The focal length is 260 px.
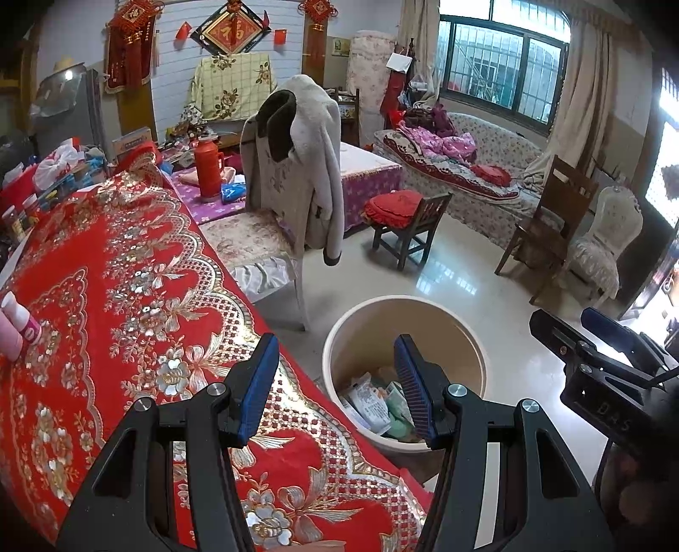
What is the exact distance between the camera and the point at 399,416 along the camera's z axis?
457 mm

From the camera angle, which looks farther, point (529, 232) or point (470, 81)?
point (470, 81)

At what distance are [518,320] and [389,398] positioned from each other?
1.360m

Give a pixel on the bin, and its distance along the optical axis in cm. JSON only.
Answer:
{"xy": [382, 322], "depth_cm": 47.3}

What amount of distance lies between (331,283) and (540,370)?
133.5 centimetres

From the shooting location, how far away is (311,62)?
96.22 inches

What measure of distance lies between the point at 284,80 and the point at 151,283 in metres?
3.139

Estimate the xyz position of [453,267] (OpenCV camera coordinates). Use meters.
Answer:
(0.813, -0.073, 1.674)

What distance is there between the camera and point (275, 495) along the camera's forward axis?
0.184 m

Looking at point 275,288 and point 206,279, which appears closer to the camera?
point 206,279

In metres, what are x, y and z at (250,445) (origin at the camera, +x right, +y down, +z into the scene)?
(-0.088, 0.173, 0.220)

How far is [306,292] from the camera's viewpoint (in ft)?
4.607

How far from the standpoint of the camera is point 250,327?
33.2 cm

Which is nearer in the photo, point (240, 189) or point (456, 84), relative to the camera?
point (240, 189)

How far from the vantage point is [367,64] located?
97.88 inches

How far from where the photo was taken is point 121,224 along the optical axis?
1.645ft

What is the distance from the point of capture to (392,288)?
1.473 metres

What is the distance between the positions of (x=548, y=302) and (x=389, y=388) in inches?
68.37
